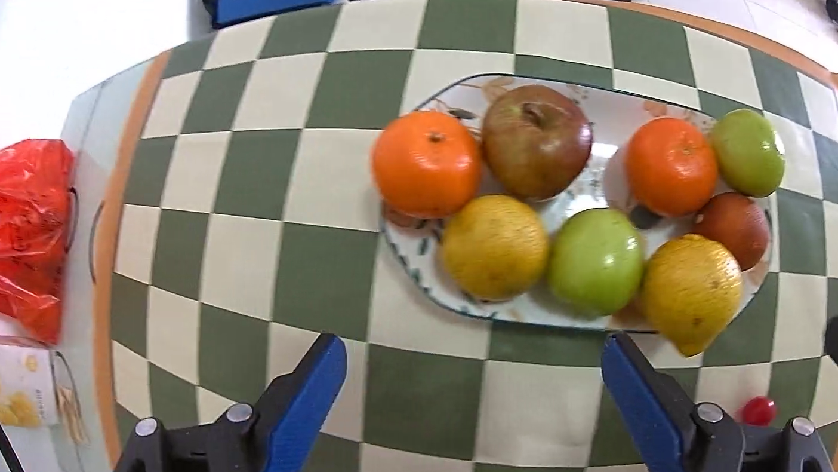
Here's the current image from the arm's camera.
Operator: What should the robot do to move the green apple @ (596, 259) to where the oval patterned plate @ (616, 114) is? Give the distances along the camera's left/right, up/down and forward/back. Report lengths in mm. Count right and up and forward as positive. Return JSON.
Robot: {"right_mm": 36, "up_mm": 95, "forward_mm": 50}
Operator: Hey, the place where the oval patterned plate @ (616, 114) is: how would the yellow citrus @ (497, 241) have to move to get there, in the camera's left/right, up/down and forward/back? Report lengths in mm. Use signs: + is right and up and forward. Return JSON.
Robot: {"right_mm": 87, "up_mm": 85, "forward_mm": 52}
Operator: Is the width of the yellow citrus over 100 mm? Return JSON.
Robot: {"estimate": false}
